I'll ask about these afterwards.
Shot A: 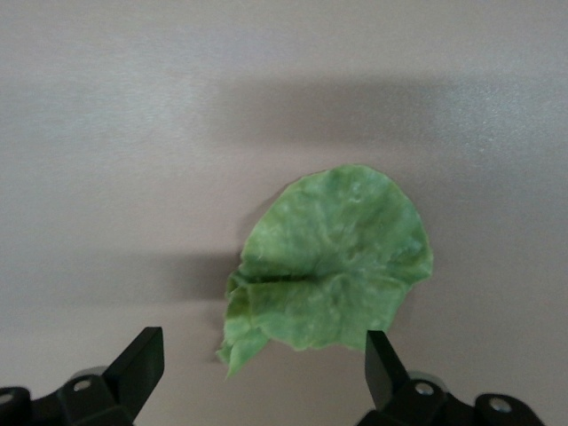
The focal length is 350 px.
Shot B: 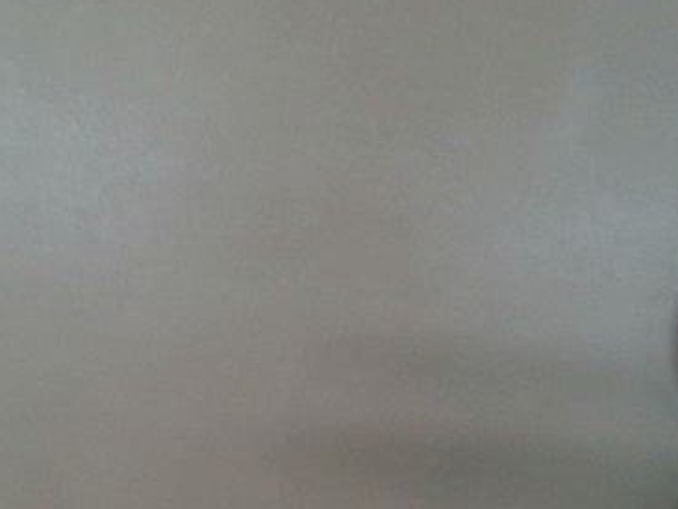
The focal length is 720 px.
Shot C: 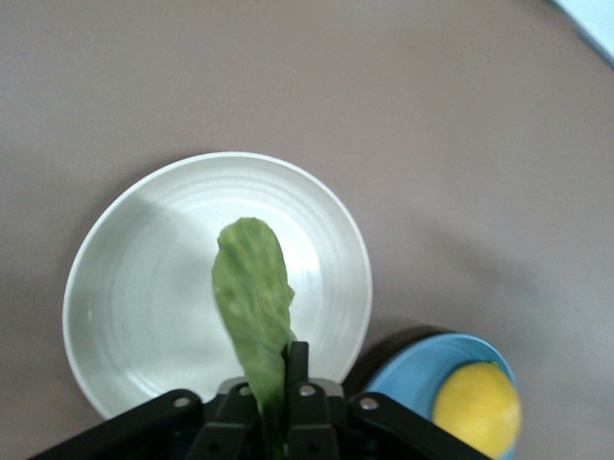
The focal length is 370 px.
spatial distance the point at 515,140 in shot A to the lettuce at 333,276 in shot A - 0.13 m
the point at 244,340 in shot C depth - 0.14 m
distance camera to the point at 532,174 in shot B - 0.63 m
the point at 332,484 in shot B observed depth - 0.61 m
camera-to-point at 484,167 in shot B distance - 0.62 m
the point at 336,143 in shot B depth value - 0.60 m
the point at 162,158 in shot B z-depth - 0.58 m
